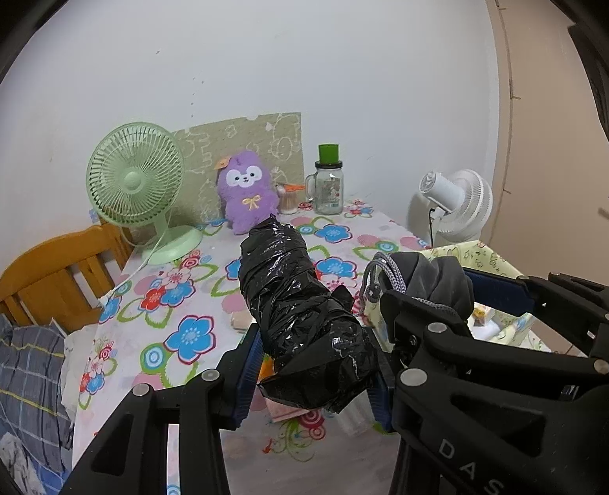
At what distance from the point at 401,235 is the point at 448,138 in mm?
640

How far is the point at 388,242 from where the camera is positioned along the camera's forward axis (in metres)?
0.506

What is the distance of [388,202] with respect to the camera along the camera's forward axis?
869mm

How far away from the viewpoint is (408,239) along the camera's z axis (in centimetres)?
51.6

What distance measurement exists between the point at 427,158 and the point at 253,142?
0.658m

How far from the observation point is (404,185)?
855 mm

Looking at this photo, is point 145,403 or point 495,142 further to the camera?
point 495,142

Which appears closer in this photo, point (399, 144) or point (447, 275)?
point (447, 275)

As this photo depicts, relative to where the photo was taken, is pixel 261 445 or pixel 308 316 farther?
pixel 261 445

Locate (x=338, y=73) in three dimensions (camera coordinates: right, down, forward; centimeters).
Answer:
(9.9, -53.2, 59.0)

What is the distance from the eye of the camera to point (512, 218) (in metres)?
0.889

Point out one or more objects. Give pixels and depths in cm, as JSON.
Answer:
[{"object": "grey roll", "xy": [432, 280], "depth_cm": 11.7}, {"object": "flowered tablecloth", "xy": [189, 339], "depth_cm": 30.5}]

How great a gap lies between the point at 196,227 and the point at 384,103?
71.8cm

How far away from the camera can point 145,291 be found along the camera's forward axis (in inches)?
15.98

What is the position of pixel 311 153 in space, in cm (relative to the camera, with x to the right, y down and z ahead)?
(1.9, -28.7, 69.5)

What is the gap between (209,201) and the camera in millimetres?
658

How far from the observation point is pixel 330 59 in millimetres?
560

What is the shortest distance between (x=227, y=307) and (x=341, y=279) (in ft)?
0.638
